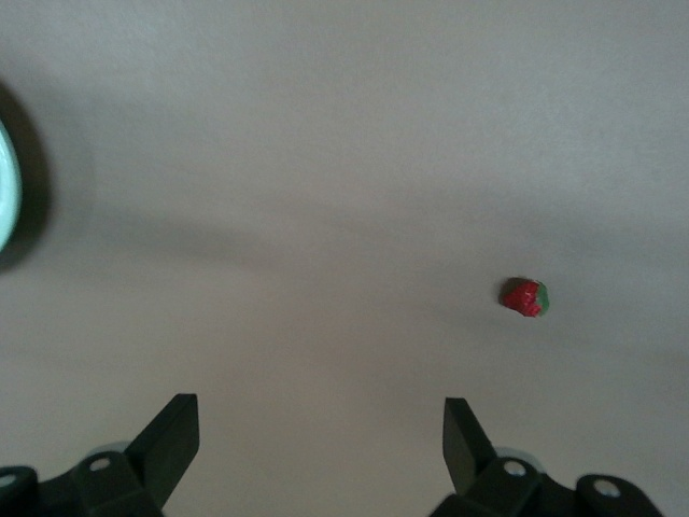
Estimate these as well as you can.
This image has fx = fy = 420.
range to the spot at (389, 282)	37.5 cm.
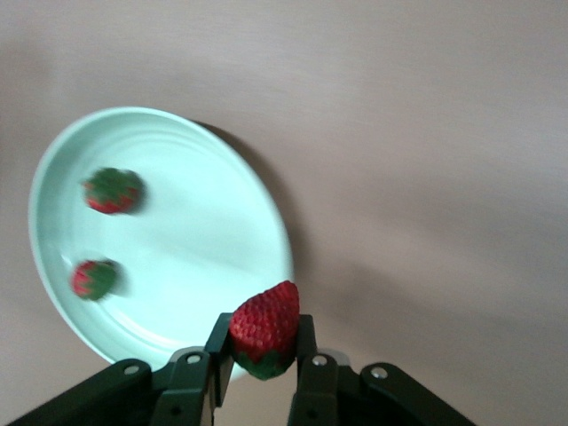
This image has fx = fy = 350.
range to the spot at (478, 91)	18.1 cm.
